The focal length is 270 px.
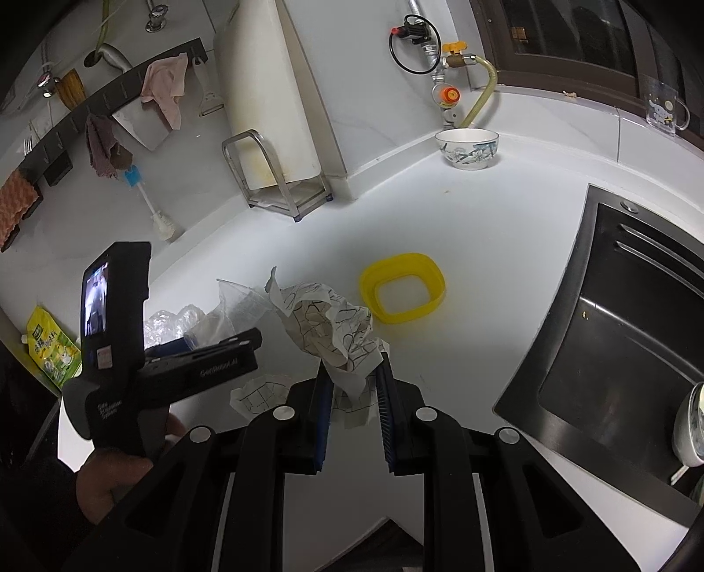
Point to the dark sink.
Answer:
[616,352]

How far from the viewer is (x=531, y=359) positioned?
0.543 ft

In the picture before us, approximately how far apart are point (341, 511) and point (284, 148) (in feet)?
1.33

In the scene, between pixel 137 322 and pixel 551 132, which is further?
pixel 551 132

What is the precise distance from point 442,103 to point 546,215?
31.6cm

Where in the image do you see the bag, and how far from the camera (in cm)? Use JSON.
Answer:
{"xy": [172, 321], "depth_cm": 26.2}

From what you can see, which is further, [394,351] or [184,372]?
[394,351]

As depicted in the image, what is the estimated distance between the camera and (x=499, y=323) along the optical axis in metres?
0.20

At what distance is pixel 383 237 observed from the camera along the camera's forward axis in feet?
1.05

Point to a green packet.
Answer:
[51, 348]

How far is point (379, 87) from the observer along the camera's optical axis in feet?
1.18

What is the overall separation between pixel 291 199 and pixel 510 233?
0.32 meters

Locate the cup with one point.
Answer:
[238,304]

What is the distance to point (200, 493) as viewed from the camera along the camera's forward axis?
0.04m

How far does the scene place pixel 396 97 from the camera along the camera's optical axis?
39.2 cm

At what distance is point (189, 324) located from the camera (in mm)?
262

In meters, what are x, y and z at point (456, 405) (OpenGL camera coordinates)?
(0.069, -0.071, -0.163)

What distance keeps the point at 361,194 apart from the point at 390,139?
0.13 meters

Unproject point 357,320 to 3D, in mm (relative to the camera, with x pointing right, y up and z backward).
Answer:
(2, -9, -119)

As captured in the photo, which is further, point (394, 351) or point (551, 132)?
point (551, 132)

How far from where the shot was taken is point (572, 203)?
27.4 cm
